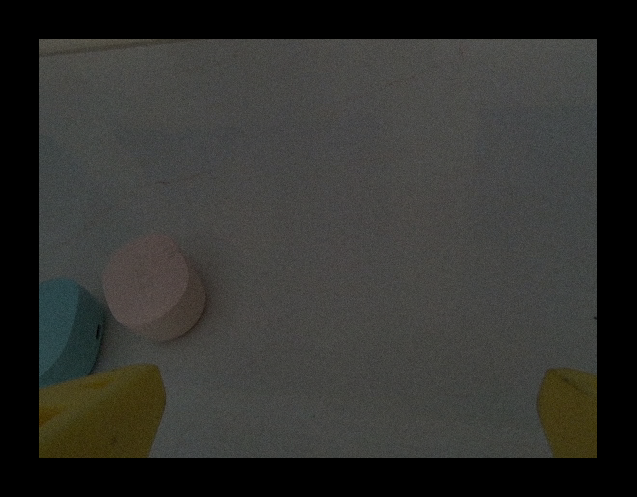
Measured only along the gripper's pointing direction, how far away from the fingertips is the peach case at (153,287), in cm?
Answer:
8.2
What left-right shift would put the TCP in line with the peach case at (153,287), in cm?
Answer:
9.4 left
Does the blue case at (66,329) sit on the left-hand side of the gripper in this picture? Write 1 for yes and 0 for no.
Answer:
1
